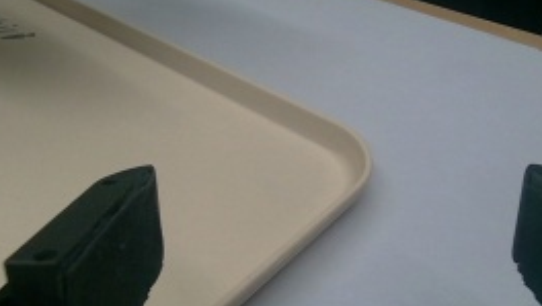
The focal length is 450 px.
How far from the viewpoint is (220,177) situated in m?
0.20

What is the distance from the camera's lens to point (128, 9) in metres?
0.35

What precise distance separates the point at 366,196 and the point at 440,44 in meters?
0.20

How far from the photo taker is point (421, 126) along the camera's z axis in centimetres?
24.1

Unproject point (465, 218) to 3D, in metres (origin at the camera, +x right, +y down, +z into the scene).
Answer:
(0.082, 0.028, 0.184)

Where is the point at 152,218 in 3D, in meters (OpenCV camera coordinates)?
(-0.023, 0.013, 0.087)

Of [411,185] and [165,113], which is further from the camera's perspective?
[165,113]

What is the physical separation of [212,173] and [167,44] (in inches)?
4.49

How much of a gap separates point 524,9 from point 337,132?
148.7 cm

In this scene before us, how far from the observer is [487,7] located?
146.3cm

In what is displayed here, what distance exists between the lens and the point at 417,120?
0.24m

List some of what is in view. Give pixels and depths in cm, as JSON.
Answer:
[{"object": "tray", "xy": [68, 118], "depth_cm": 22.7}]

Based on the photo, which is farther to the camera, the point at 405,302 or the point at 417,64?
the point at 417,64

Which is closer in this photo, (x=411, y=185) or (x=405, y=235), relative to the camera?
(x=405, y=235)

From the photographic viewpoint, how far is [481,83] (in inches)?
11.22

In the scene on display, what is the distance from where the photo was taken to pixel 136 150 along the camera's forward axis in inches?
8.20

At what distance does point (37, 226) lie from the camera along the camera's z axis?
0.552ft

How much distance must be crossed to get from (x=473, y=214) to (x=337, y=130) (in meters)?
0.07
